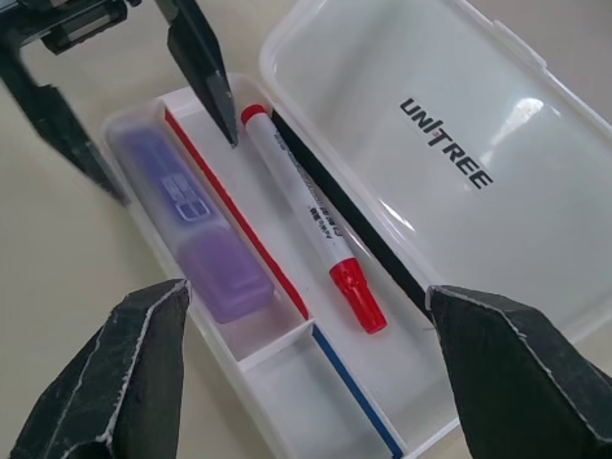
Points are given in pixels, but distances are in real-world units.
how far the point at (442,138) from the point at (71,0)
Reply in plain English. Somewhere around 154 millimeters.
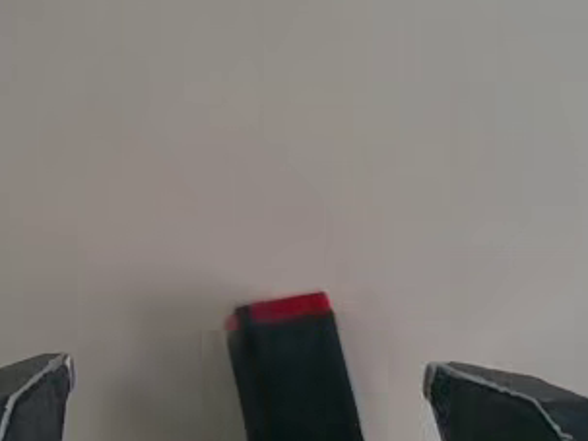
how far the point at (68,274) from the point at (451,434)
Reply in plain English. Somewhere around 61 millimeters.
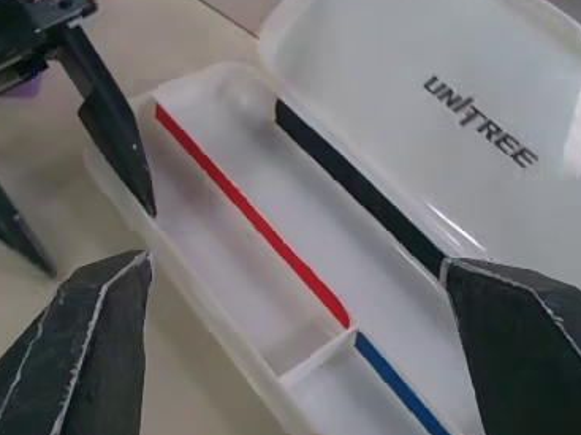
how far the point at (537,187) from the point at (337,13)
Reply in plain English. Somewhere around 105 millimeters.
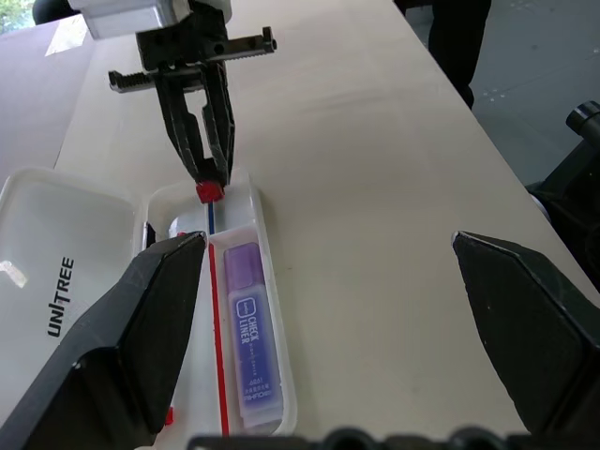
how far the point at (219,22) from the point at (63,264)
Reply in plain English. Somewhere around 180 millimeters.
